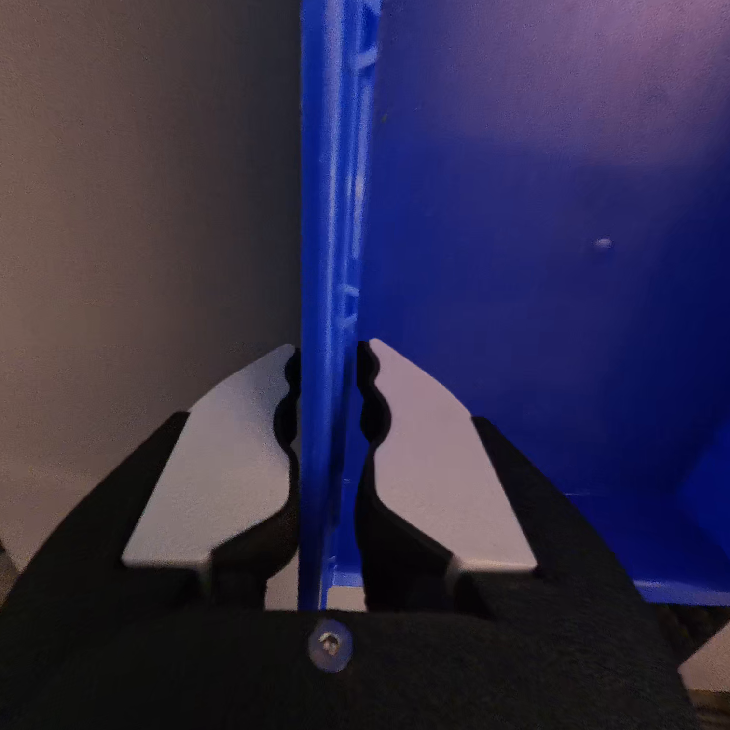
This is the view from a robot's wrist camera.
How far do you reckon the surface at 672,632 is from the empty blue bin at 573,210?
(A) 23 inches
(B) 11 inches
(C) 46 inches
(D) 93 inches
B
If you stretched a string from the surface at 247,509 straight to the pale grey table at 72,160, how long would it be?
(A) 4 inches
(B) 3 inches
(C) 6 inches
C
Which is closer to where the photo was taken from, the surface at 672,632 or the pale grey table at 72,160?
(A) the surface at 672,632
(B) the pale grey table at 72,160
B
